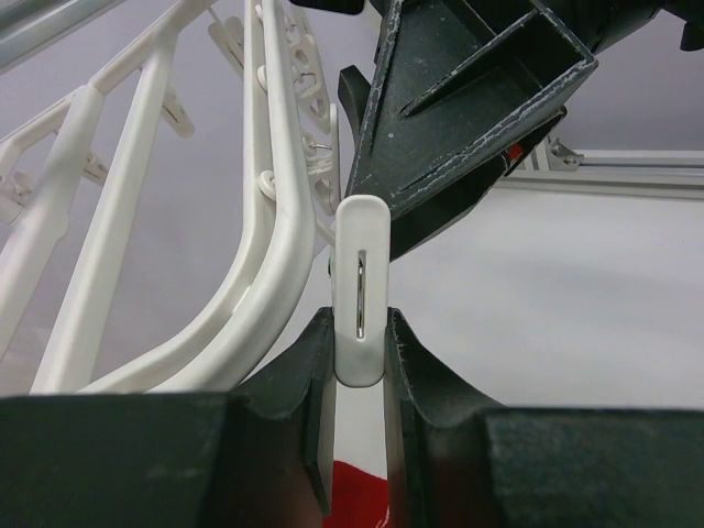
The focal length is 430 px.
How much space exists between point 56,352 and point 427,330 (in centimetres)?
50.9

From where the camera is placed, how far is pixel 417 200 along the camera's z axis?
12.6cm

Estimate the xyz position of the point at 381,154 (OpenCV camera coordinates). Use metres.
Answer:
(0.007, -0.033, 0.128)

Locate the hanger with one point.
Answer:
(272,198)

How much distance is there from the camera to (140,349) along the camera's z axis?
658mm

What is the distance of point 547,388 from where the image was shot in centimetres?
47.2

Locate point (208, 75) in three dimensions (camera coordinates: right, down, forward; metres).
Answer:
(-0.223, -0.284, 0.638)

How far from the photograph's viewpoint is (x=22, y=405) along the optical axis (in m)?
0.035

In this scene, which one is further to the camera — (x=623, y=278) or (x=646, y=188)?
(x=646, y=188)

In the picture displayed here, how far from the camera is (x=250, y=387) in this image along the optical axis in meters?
0.082

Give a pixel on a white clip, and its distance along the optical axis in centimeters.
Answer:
(361, 275), 12.2 centimeters

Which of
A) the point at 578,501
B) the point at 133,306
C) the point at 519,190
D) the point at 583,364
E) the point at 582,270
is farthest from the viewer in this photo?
the point at 519,190

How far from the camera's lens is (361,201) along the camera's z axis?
0.118 metres

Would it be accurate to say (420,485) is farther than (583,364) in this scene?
No

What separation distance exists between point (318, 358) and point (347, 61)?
83.3 cm

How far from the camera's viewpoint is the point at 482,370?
0.521 m

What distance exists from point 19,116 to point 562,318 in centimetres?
66.8

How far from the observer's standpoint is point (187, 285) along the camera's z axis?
0.683 meters

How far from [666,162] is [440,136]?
2.042 feet
